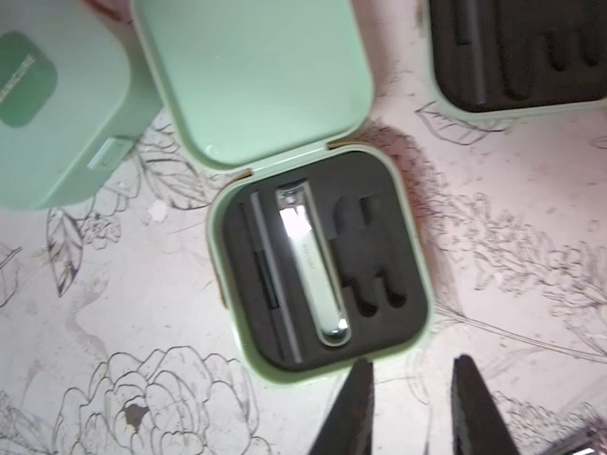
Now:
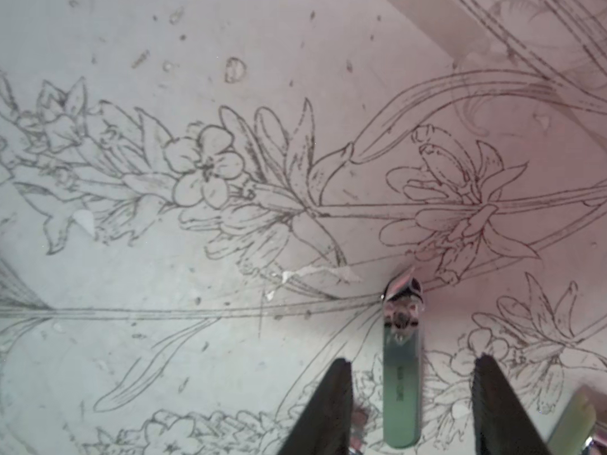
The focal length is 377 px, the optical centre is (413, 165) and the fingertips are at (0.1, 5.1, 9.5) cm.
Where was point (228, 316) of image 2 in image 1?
[551, 349]
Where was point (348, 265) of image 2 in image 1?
out of view
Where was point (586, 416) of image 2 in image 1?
out of view
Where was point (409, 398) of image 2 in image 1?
out of view
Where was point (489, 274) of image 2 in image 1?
out of view
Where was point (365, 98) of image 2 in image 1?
out of view
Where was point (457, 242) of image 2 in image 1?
out of view
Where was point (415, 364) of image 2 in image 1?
out of view
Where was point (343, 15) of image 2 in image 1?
out of view
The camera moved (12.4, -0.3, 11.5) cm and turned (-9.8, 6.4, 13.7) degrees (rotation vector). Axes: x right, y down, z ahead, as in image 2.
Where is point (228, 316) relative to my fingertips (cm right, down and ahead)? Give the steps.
Same point in image 1: (551, 349)
Lens distortion: small
Without the rotation = (551, 349) rotated by (9.8, -6.4, -13.7) degrees = (527, 241)
Parallax in x = 527 - 228 = 299 px
Pixels from centre = 527 - 413 = 114 px
Depth = (focal length * move right - pixels from centre * move ahead) / parallax = (377 * 12.4 - 114 * 11.5) / 299 = (4674.8 - 1311) / 299 = 3363.8 / 299 = 11.3 cm
Right of the camera: about -5.5 cm
Down from the camera: about 4.2 cm
Offset = (right, down, depth) - fingertips = (-5.5, 4.2, 11.3) - (0.1, 5.1, 9.5) = (-5.6, -0.9, 1.8) cm
Between the fingers? no
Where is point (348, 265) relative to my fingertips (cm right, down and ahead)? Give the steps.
Same point in image 1: out of view, so can't triangulate
Depth: about 11.4 cm
Right of the camera: about -2.0 cm
Down from the camera: about 2.8 cm
Offset = (right, down, depth) - fingertips = (-2.0, 2.8, 11.4) - (0.1, 5.1, 9.5) = (-2.1, -2.3, 1.9) cm
Between the fingers? no
